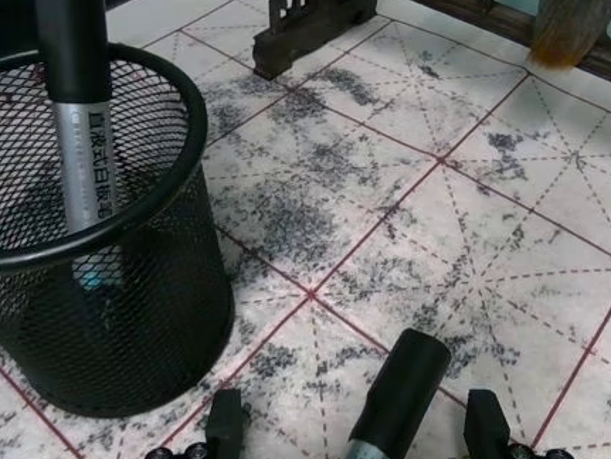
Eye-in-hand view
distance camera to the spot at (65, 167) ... 17.1 centimetres
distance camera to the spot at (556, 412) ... 19.3 centimetres
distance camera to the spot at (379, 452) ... 17.3 centimetres
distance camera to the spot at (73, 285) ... 14.2 centimetres
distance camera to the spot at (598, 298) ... 22.3 centimetres
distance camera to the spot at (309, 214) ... 25.4 centimetres
